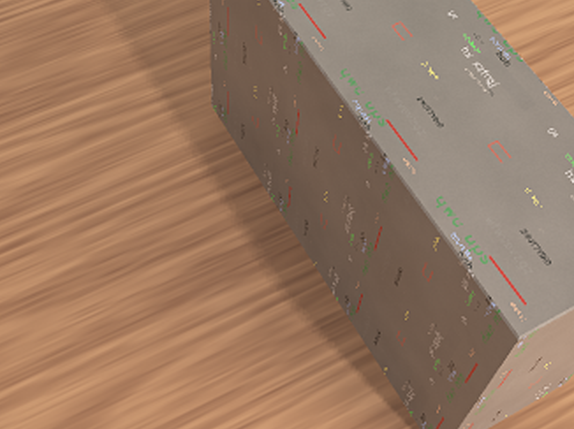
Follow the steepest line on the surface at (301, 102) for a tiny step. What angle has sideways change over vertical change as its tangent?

About 0 degrees.

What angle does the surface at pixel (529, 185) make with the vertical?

About 90 degrees.

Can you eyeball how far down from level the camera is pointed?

About 61 degrees.

